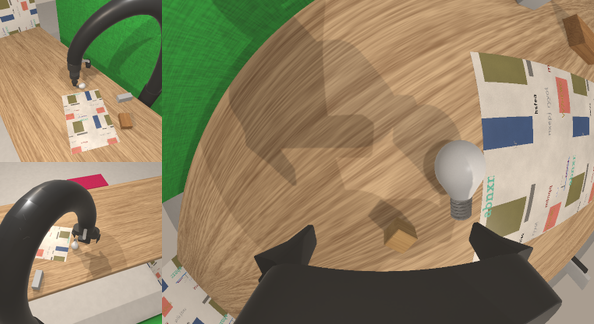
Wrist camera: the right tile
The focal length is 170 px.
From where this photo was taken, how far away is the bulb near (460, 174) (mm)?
roughly 91 mm
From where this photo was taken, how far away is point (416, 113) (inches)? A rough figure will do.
roughly 5 in
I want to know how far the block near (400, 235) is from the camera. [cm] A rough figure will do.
roughly 12 cm
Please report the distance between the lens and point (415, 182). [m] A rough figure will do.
roughly 0.13 m
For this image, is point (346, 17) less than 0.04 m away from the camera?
no
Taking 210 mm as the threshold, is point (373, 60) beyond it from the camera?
no
